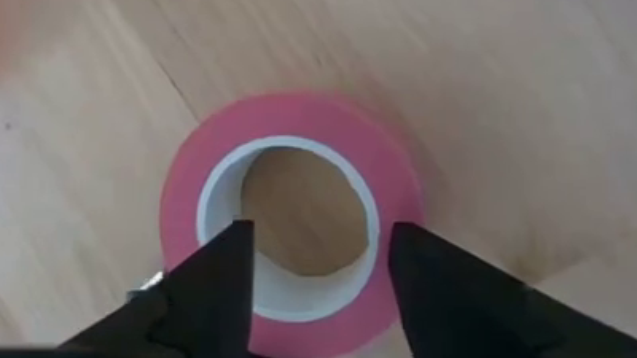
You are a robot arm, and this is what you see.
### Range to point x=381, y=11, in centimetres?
The camera is 11.8 centimetres from point x=381, y=11.

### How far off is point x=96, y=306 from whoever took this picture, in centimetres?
I'd estimate 14.5 centimetres.

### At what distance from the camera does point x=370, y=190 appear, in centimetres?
Point x=370, y=190 sits about 10.7 centimetres away.

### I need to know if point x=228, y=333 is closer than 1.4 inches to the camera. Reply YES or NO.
NO

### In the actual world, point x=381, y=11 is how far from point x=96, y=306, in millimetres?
Close to 111 millimetres.

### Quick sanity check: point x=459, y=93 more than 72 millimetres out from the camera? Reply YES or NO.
YES

